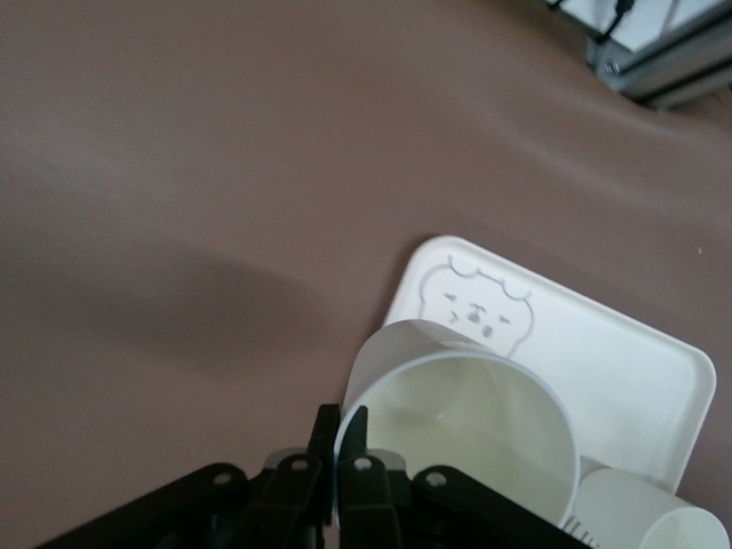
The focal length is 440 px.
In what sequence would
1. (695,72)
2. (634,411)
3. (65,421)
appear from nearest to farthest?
1. (65,421)
2. (695,72)
3. (634,411)

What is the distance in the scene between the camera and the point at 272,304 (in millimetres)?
326

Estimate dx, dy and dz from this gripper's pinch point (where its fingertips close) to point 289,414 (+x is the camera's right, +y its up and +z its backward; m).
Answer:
(-0.049, -0.039, -0.167)

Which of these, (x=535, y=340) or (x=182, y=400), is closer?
(x=182, y=400)

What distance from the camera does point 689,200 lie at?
39.3 cm

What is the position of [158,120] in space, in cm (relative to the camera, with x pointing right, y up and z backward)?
(-14.6, 11.0, -30.4)

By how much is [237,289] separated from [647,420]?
37.0 cm

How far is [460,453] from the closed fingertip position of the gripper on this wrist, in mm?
54

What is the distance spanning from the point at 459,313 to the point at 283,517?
0.276 meters

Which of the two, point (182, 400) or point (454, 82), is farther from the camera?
point (454, 82)

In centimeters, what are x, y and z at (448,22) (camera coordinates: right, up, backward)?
(6.2, 20.0, -34.1)

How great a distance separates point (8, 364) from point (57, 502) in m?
0.101

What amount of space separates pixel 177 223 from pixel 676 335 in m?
0.431

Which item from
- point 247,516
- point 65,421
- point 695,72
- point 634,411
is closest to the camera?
point 247,516

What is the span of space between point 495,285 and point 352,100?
0.593 feet

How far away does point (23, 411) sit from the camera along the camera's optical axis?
0.972 feet

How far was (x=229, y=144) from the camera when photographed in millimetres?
314

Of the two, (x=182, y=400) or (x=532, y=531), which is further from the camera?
(x=182, y=400)

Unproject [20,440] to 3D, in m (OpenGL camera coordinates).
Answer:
(-0.236, -0.109, -0.297)

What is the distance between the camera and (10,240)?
0.952ft

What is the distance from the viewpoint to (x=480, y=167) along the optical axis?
35.2 centimetres

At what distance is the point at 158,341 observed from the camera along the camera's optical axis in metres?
0.311

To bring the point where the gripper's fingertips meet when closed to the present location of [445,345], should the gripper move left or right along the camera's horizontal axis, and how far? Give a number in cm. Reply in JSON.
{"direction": "right", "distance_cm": 3.4}

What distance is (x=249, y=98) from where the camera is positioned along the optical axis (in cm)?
31.5

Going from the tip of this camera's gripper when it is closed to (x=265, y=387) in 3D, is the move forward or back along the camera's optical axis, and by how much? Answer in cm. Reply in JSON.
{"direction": "forward", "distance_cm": 16.3}

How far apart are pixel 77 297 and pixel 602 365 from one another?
412 millimetres

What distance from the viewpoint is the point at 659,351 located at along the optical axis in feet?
1.280
